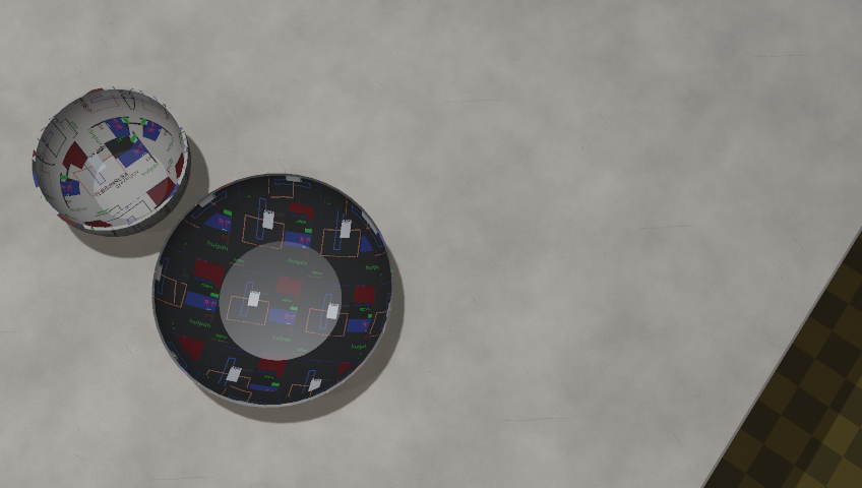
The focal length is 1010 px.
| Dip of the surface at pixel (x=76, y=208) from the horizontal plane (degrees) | 56° |
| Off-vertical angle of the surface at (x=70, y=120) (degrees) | 10° |
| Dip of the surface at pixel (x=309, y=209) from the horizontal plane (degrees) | 41° |
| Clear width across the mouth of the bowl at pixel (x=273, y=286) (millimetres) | 148 millimetres |
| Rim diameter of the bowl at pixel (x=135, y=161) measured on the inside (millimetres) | 94 millimetres |
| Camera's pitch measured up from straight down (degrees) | 17° |
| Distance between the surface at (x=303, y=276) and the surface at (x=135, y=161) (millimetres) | 142 millimetres |
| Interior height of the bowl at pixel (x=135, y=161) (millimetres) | 49 millimetres |
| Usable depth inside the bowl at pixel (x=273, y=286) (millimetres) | 36 millimetres |
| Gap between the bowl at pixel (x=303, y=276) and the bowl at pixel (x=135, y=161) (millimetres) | 8 millimetres |
